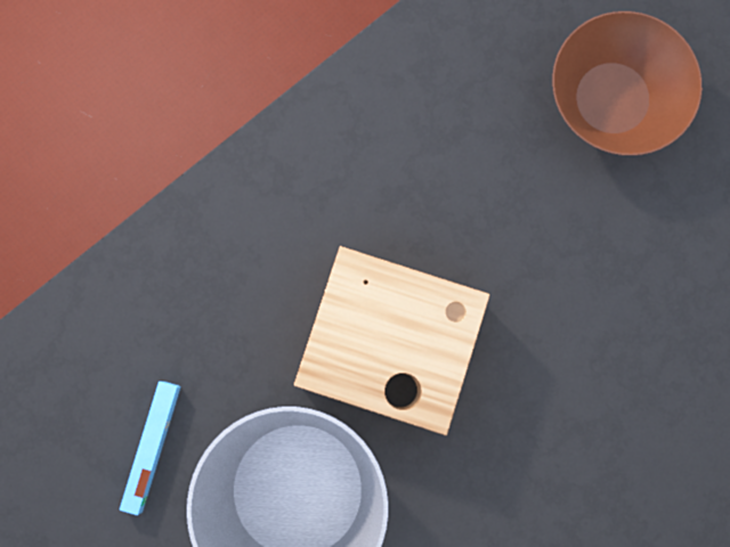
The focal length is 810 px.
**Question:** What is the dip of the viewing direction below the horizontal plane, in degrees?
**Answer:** 83

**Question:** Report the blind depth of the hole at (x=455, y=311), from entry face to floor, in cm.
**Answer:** 0.7

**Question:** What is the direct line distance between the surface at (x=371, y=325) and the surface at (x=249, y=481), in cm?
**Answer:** 16.4

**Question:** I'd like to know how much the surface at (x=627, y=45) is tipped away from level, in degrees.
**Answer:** 51

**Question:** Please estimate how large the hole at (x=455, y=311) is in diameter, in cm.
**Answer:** 1.6

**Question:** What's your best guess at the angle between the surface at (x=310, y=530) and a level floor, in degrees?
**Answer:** 0

